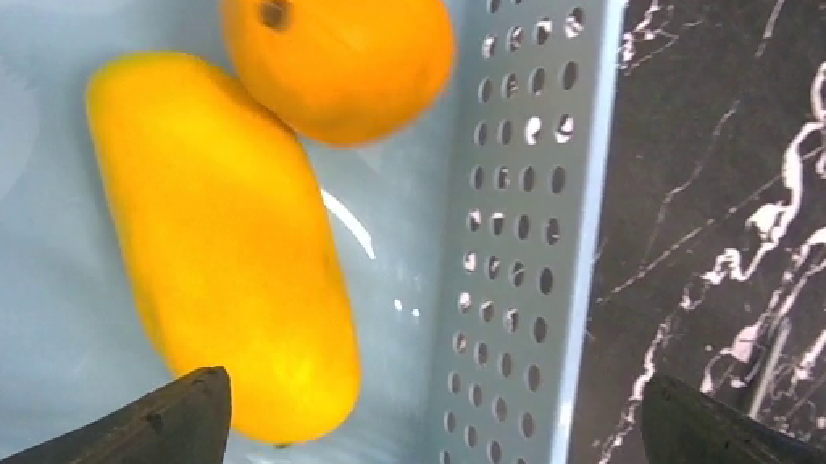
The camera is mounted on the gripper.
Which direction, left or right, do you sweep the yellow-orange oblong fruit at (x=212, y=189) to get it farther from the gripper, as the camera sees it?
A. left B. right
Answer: A
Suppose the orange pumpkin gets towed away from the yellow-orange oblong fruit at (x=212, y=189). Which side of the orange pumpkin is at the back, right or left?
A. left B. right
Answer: A
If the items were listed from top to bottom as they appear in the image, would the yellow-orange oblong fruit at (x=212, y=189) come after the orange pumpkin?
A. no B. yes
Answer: B
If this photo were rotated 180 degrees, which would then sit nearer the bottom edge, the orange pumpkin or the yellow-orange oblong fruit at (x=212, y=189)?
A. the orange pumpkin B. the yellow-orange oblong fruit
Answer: A
